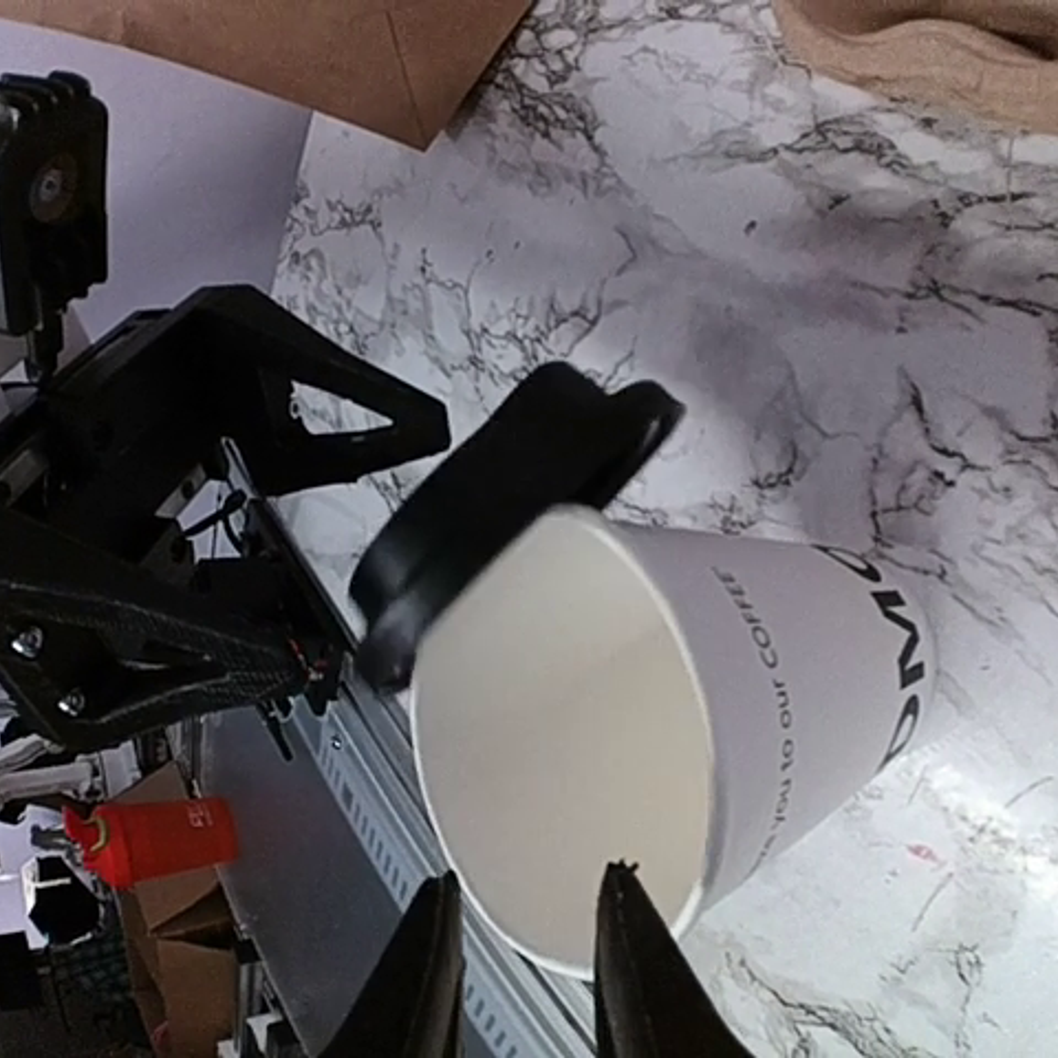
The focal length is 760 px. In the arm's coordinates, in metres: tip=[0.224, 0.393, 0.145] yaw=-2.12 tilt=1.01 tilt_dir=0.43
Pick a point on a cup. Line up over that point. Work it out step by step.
Cup: pixel (657, 699)
Going straight down, the gripper lands at: (828, 782)
Offset right in the picture ≈ -0.050 m
Offset up in the picture ≈ 0.011 m
Picture right, in the arm's axes = (cos(yaw), sin(yaw)) = (cos(-2.12), sin(-2.12)) = (-0.522, -0.853)
Picture up, in the arm's axes = (-sin(yaw), cos(yaw)) = (0.853, -0.522)
Move = offset right * picture right + offset up * picture up = -0.050 * (-0.522, -0.853) + 0.011 * (0.853, -0.522) = (0.035, 0.037) m
New position = tip + move = (0.224, 0.393) + (0.035, 0.037) = (0.259, 0.430) m
Distance to move = sqrt(0.035^2 + 0.037^2) = 0.051 m
Lined up before the move (within 0.02 m)? 0.051 >= 0.02, so no
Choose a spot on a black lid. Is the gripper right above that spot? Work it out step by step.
Black lid: pixel (565, 441)
Going straight down, the gripper lands at: (828, 782)
Offset right in the picture ≈ -0.032 m
Offset up in the picture ≈ 0.068 m
Picture right, in the arm's axes = (cos(yaw), sin(yaw)) = (cos(-2.12), sin(-2.12)) = (-0.522, -0.853)
Picture up, in the arm's axes = (-sin(yaw), cos(yaw)) = (0.853, -0.522)
Move = offset right * picture right + offset up * picture up = -0.032 * (-0.522, -0.853) + 0.068 * (0.853, -0.522) = (0.075, -0.008) m
New position = tip + move = (0.224, 0.393) + (0.075, -0.008) = (0.299, 0.385) m
Distance to move = sqrt(0.075^2 + (-0.008)^2) = 0.075 m
Lined up (within 0.02 m)? 0.075 >= 0.02, so no
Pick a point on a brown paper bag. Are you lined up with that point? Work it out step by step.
Brown paper bag: pixel (389, 67)
Going straight down, the gripper lands at: (828, 782)
Offset right in the picture ≈ -0.196 m
Offset up in the picture ≈ 0.270 m
Picture right, in the arm's axes = (cos(yaw), sin(yaw)) = (cos(-2.12), sin(-2.12)) = (-0.522, -0.853)
Picture up, in the arm's axes = (-sin(yaw), cos(yaw)) = (0.853, -0.522)
Move = offset right * picture right + offset up * picture up = -0.196 * (-0.522, -0.853) + 0.270 * (0.853, -0.522) = (0.333, 0.026) m
New position = tip + move = (0.224, 0.393) + (0.333, 0.026) = (0.557, 0.419) m
Distance to move = sqrt(0.333^2 + 0.026^2) = 0.334 m
Lined up (within 0.02 m)? 0.334 >= 0.02, so no
